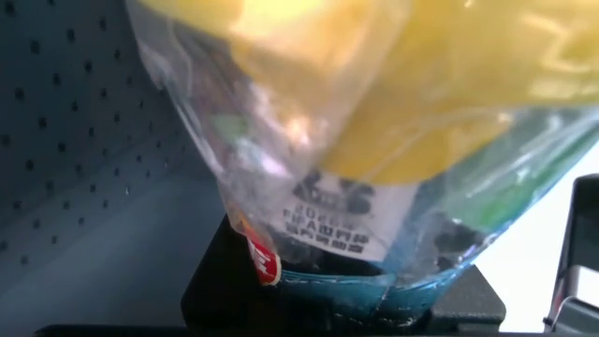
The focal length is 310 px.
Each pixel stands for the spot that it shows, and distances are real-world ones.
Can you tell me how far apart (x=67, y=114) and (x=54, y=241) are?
4.09 inches

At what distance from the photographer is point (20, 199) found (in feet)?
0.716

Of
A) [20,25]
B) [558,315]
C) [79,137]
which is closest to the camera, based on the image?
[20,25]

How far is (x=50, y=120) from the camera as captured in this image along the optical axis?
0.715 feet

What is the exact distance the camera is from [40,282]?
0.803 feet

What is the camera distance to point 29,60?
19.9cm

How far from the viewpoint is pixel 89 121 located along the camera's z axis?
0.240m

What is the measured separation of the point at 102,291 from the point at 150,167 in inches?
4.96

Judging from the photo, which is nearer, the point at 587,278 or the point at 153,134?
the point at 153,134

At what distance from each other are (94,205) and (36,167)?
56 mm

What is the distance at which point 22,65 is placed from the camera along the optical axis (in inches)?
7.76

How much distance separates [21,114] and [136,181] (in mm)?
102

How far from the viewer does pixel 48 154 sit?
0.224 meters

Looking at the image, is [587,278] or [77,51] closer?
[77,51]

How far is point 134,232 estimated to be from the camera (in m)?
0.299

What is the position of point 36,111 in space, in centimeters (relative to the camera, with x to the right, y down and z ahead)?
(-18.3, -4.2, 21.0)

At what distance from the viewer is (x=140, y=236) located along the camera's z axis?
30.5 cm

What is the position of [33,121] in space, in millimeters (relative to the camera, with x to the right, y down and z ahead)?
(-185, -36, 211)

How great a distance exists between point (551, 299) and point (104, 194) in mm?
529

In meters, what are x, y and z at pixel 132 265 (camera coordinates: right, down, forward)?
(-0.166, 0.093, 0.303)

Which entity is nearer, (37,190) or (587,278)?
(37,190)

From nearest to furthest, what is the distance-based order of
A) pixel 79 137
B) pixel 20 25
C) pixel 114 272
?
pixel 20 25
pixel 79 137
pixel 114 272

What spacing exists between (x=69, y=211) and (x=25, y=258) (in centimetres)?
4.4
